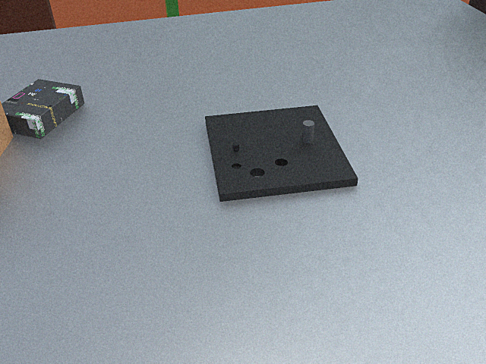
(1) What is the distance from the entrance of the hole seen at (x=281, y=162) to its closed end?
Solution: 0.7 cm
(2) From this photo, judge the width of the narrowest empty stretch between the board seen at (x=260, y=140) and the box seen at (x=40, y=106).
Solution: 14.6 cm
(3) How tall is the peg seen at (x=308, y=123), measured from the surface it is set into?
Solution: 1.9 cm
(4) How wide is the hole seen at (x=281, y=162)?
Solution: 1.2 cm
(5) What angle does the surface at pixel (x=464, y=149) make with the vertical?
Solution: 90°
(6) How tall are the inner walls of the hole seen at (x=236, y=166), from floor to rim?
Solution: 0.3 cm
